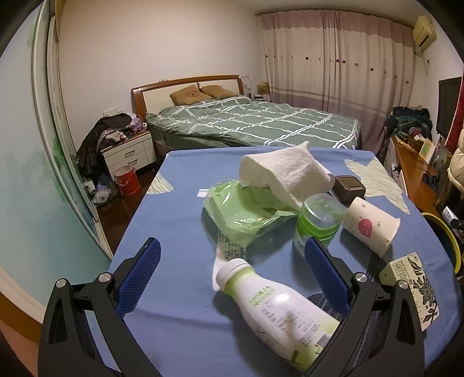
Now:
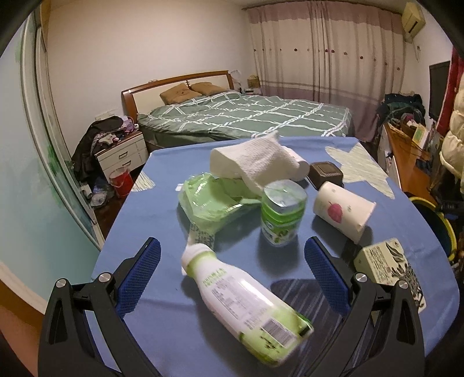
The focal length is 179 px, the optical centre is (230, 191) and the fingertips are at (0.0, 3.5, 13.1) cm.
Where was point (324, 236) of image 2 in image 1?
[351, 250]
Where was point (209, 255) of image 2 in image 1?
[251, 271]
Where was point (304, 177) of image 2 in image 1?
[329, 190]
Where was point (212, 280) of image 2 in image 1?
[260, 299]
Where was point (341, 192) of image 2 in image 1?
[370, 207]
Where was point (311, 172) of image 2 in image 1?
[336, 185]
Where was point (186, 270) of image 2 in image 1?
[223, 286]
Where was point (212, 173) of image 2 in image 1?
[240, 181]
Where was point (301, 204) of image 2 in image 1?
[339, 218]
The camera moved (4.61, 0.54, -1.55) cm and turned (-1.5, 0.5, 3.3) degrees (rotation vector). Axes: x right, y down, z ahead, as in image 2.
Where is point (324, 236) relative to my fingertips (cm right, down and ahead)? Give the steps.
Same point in image 1: (351, 250)
Lens distortion: too large to triangulate
Depth ≈ 22.6 cm
Right of the camera ≈ 13.6 cm
Down from the camera ≈ 6.6 cm
Offset = (right, down, depth) − fingertips = (13.6, 6.6, 22.6) − (0.0, 3.5, 13.1) = (13.6, 3.1, 9.5) cm
Between the fingers? no
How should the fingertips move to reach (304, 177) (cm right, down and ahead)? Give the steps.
Same point in image 1: (329, 190)
Lens distortion: too large to triangulate
Depth ≈ 33.1 cm
Right of the camera ≈ 14.7 cm
Down from the camera ≈ -2.7 cm
Offset = (right, down, depth) − fingertips = (14.7, -2.7, 33.1) − (0.0, 3.5, 13.1) = (14.7, -6.2, 20.0) cm
Between the fingers? no
